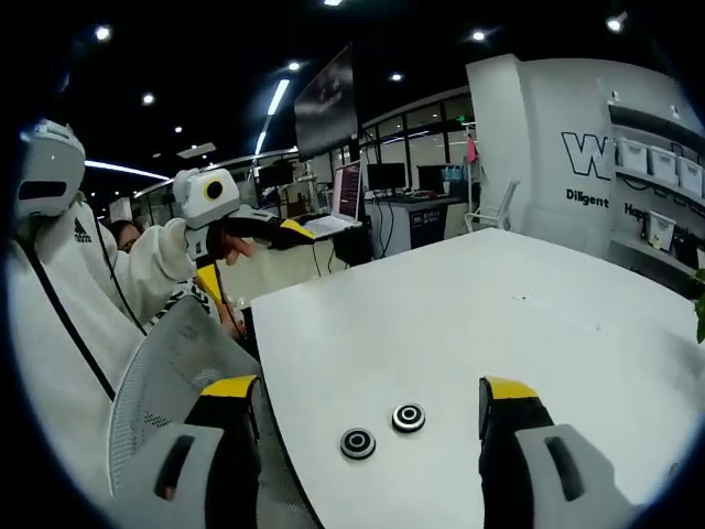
camera-nearest of the point at x=509, y=257 and the point at x=367, y=201: The point at x=509, y=257.
camera-nearest of the point at x=403, y=389 and the point at x=546, y=292: The point at x=403, y=389.
camera-nearest of the point at x=388, y=193 and the point at x=275, y=284: The point at x=275, y=284.
the point at x=464, y=114 distance from lens: 2.82 m.
real distance the point at x=275, y=284 to the point at x=403, y=389: 2.49 m.
